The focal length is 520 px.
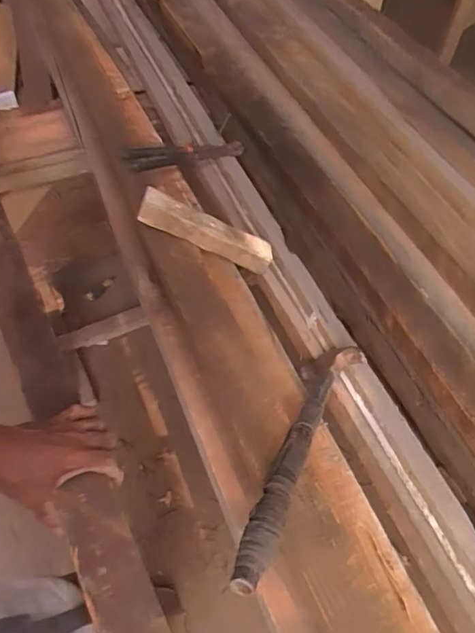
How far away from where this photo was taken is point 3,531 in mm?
1319

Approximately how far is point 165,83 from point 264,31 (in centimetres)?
23.7

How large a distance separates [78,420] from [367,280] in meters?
0.400

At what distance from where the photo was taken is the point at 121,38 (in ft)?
4.312

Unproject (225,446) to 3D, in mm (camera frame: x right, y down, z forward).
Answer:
(-13, 154, 607)

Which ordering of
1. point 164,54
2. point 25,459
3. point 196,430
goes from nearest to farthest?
point 25,459 → point 196,430 → point 164,54

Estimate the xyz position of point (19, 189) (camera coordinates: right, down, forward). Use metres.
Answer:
(-0.443, -0.258, 1.101)

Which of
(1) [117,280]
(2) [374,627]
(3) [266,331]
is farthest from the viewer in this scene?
(1) [117,280]

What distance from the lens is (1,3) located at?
220.0 centimetres

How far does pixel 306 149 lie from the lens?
0.832 m

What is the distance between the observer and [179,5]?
1.123 meters

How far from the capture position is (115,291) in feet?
5.577

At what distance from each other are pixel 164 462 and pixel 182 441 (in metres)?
0.075

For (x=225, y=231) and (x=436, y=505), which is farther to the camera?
(x=225, y=231)

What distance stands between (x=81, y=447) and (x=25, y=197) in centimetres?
72.6

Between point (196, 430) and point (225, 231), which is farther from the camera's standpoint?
point (225, 231)

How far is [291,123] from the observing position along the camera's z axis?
2.900 feet

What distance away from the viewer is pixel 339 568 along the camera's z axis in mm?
484

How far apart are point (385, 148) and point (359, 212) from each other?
0.343 ft

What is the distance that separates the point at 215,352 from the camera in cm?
63.4

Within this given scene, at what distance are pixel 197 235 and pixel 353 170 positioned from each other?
256 millimetres

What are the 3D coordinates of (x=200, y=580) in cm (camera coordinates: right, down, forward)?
(-9.0, 64.5, 124.0)

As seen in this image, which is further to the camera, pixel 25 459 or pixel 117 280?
pixel 117 280
